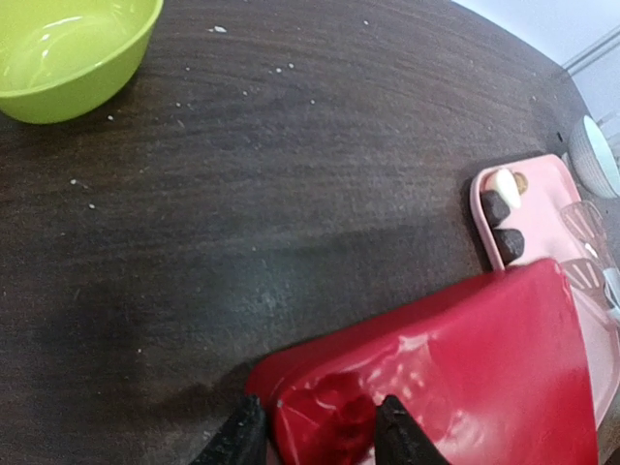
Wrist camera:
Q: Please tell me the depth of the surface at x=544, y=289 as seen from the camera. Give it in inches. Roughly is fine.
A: 5in.
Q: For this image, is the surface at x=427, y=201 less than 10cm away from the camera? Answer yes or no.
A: No.
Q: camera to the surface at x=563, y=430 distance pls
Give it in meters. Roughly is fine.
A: 0.12m.
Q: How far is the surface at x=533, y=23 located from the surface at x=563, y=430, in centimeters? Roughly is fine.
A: 66cm.
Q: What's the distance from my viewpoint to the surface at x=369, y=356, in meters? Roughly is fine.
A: 0.09m.
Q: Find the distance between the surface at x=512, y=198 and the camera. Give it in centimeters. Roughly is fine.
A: 23cm.
